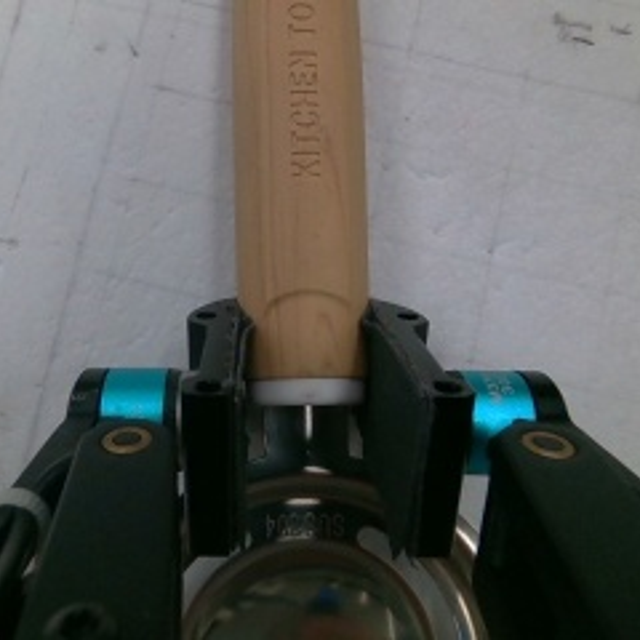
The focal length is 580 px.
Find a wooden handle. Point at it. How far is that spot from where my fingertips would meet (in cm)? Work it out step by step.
Where the fingertips would meet: at (294, 358), depth ≈ 11.4 cm
Wooden handle: at (300, 188), depth ≈ 8.5 cm
Forward = object depth - fingertip depth = 8.5 - 11.4 = -2.9 cm
Right of the fingertips ≈ -0.2 cm
Down from the fingertips ≈ -2.7 cm
Distance = √(forward² + right² + down²) = √((-2.9)² + (-0.2)² + (-2.7)²) = 4.0 cm
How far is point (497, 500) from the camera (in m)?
0.067
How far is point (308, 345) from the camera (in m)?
0.083
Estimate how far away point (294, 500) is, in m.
0.086
